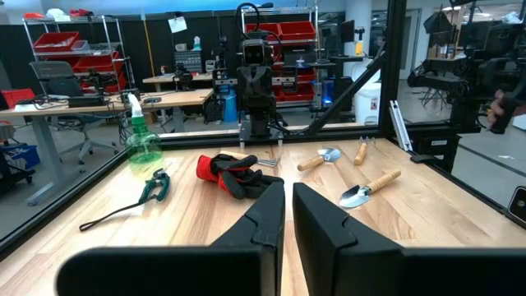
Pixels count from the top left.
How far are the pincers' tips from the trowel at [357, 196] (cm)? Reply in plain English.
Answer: Close to 38 centimeters.
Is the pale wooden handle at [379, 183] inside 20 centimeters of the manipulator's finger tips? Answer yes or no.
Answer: No.
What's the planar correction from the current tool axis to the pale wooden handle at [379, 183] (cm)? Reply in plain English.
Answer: It's 20 centimeters right and 17 centimeters down.
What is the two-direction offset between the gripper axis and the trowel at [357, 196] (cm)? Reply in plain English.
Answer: It's 15 centimeters right and 17 centimeters down in the gripper's frame.
